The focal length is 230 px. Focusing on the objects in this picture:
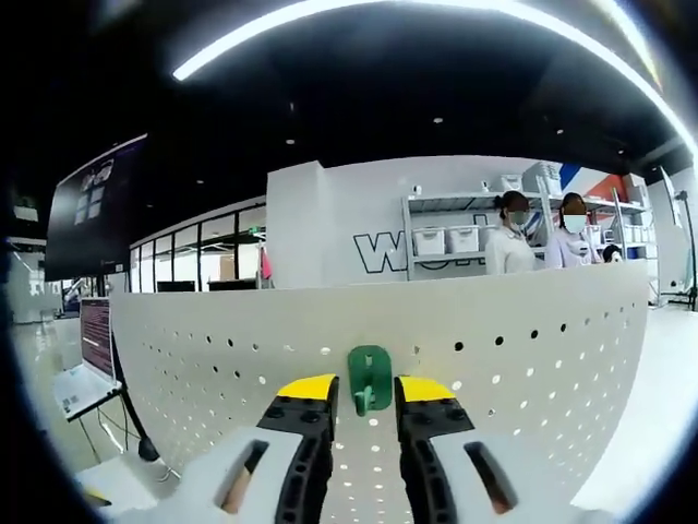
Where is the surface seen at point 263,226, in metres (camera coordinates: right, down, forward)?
(-1.612, -0.679, 3.515)

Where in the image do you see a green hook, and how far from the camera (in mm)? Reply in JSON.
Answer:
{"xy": [369, 368], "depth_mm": 125}

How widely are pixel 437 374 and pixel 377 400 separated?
3.9cm

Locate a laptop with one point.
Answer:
(75, 382)

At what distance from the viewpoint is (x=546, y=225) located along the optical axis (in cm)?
174.9

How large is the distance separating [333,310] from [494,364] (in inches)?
4.03

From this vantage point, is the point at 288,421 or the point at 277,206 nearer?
the point at 288,421

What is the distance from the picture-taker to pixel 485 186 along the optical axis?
2.007m

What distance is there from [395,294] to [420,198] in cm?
212.0

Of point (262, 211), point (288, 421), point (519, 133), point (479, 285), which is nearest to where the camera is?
point (288, 421)

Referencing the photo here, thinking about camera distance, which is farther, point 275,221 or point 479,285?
point 275,221

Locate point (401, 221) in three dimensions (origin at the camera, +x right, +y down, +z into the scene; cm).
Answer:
(46.5, -53.8, 259.8)

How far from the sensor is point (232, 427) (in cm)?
14.6

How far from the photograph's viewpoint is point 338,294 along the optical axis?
0.426 feet

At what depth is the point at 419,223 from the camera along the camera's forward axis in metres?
2.510

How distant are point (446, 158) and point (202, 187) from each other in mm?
3586

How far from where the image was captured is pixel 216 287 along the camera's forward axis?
3.325 meters

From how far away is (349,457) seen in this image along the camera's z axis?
0.127m

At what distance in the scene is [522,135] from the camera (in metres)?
2.032
